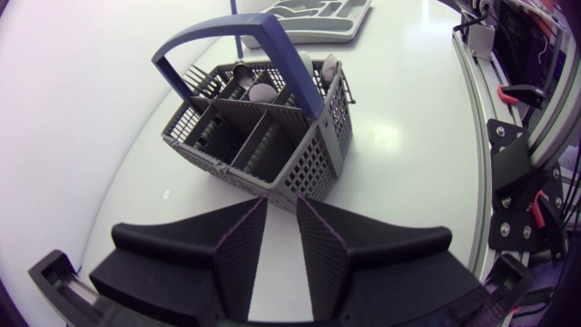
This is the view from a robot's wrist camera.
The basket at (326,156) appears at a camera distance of 205 millimetres.
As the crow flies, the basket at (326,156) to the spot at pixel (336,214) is 138 millimetres.
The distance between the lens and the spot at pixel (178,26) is 655 millimetres.
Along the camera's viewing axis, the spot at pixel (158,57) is 205 millimetres out.
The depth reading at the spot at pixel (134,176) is 467 millimetres.
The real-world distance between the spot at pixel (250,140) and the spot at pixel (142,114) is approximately 647 millimetres.
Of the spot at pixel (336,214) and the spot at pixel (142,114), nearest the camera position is the spot at pixel (336,214).
